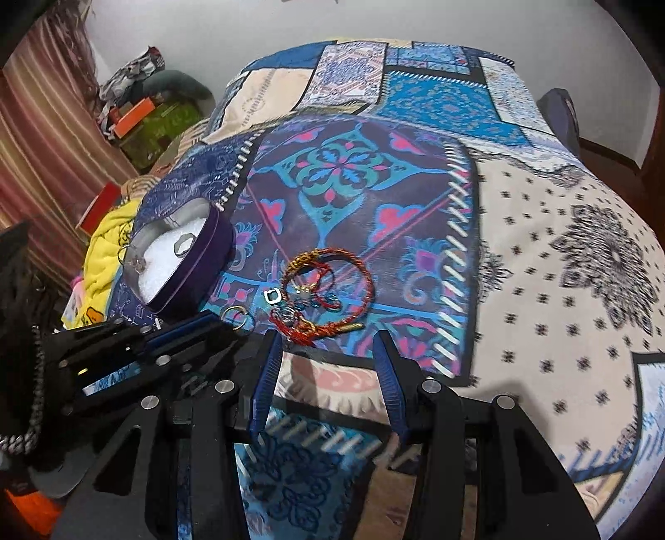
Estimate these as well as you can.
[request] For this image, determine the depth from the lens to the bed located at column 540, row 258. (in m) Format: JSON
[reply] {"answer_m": 0.120}
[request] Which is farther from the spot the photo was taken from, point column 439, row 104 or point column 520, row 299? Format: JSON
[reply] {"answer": "point column 439, row 104"}
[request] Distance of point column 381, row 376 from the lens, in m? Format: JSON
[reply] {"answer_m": 0.100}
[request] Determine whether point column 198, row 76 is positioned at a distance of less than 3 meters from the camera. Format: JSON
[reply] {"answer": true}
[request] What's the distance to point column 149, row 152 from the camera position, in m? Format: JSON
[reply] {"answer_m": 1.213}
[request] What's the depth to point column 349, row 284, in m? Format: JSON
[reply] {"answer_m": 0.160}
